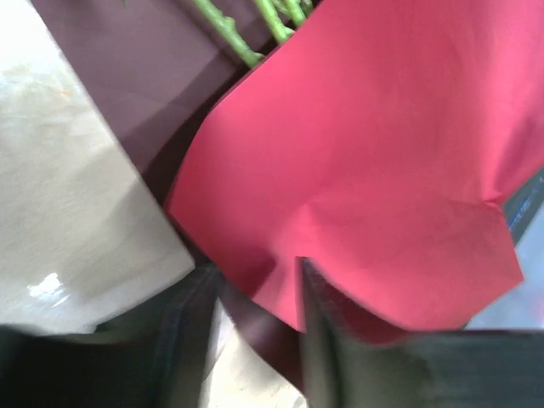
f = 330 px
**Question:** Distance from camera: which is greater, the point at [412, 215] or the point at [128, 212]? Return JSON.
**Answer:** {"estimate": "point at [412, 215]"}

